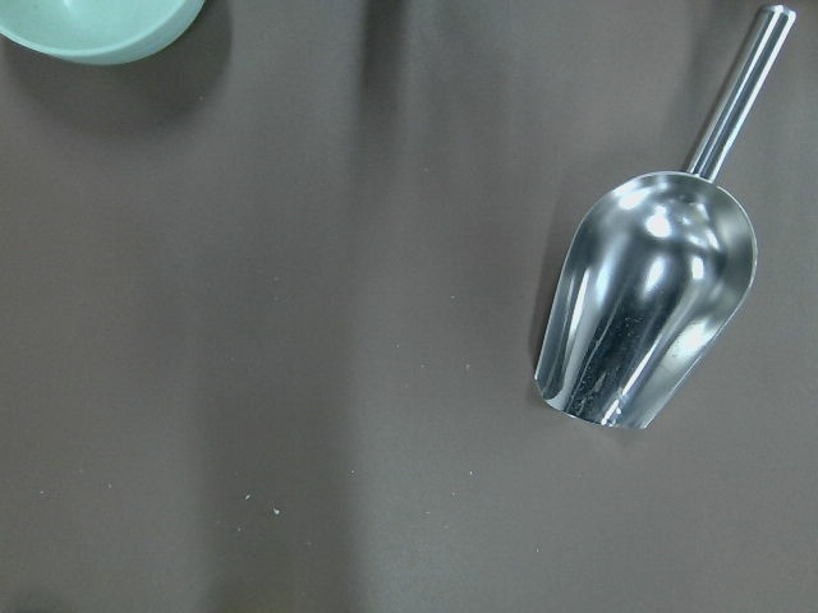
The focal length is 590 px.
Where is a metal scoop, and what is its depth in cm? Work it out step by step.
Pixel: (646, 308)
Edges: (630, 178), (755, 269)
Apparent size = √((755 − 630)² + (269 − 178)²) = 155 px
Real size ≈ 8.6 cm
Distance from the camera = focal length × real size ÷ apparent size = 590 × 8.6 ÷ 155 = 32.7 cm
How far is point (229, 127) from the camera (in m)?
0.348
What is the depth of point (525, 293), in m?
0.349
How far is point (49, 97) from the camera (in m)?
0.349
